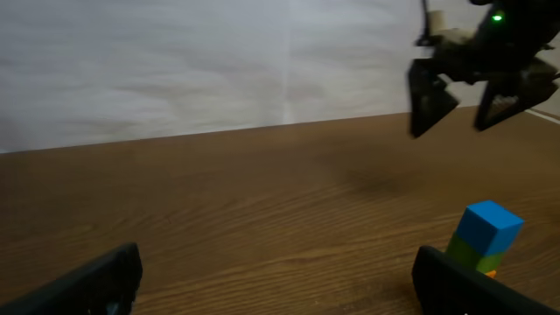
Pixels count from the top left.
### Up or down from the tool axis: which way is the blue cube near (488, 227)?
down

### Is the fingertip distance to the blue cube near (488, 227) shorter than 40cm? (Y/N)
Y

